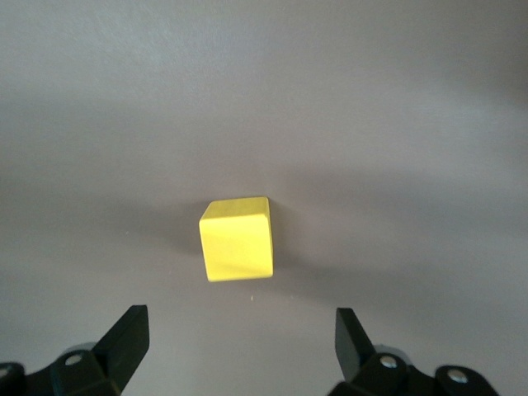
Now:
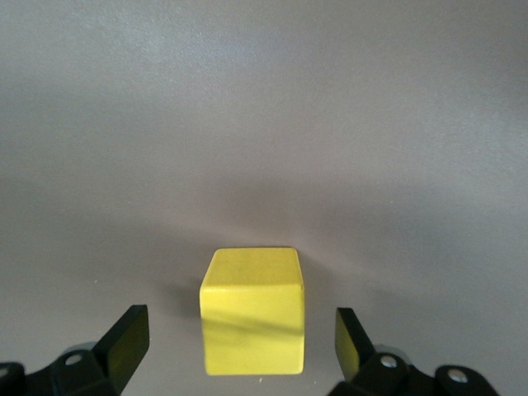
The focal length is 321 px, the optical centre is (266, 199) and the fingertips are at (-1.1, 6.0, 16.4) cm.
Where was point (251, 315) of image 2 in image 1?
[234, 233]
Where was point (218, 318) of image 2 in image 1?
[212, 238]
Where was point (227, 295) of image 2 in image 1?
[217, 223]
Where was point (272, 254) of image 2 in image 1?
[249, 200]
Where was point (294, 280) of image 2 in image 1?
[261, 212]
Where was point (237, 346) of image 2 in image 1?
[226, 256]
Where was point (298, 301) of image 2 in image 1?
[265, 223]
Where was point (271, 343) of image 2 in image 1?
[249, 252]
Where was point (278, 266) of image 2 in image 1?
[252, 206]
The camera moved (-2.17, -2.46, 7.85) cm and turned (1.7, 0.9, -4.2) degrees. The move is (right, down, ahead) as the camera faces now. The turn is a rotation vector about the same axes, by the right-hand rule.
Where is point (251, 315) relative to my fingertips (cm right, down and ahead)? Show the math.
In image 1: (234, 233)
Lens distortion: small
With the camera's turn undone = (234, 233) rotated by (-1.7, -0.9, 4.2) degrees = (226, 240)
Parallax in y = 240 - 315 = -75 px
Pixels from centre = 240 - 199 = 41 px
Depth = (focal length * move down - pixels from centre * move ahead) / parallax = (321 * (-2.46) - 41 * 7.85) / (-75) = (-789.66 - 321.85) / (-75) = -1111.51 / (-75) = 14.8 cm
Right of the camera = (x - centre x) * depth / focal length = (251 - 266) * 14.8 / 321 = -0.7 cm
Down from the camera = (y - centre y) * depth / focal length = (315 - 199) * 14.8 / 321 = 5.3 cm
From the fingertips = (right, down, depth) - fingertips = (-0.7, 5.3, 14.8) - (-1.1, 6.0, 16.4) = (0.4, -0.7, -1.6) cm
Would closing now pinch that exact spot? yes
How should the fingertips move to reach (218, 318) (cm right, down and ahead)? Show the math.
In image 1: (212, 238)
Lens distortion: small
With the camera's turn undone = (212, 238) rotated by (-1.7, -0.9, 4.2) degrees = (204, 244)
Parallax in y = 244 - 318 = -74 px
Pixels from centre = 244 - 199 = 45 px
Depth = (focal length * move down - pixels from centre * move ahead) / parallax = (321 * (-2.46) - 45 * 7.85) / (-74) = (-789.66 - 353.25) / (-74) = -1142.91 / (-74) = 15.4 cm
Right of the camera = (x - centre x) * depth / focal length = (218 - 266) * 15.4 / 321 = -2.3 cm
Down from the camera = (y - centre y) * depth / focal length = (318 - 199) * 15.4 / 321 = 5.7 cm
From the fingertips = (right, down, depth) - fingertips = (-2.3, 5.7, 15.4) - (-1.1, 6.0, 16.4) = (-1.2, -0.3, -1.0) cm
Would closing now pinch that exact spot? yes
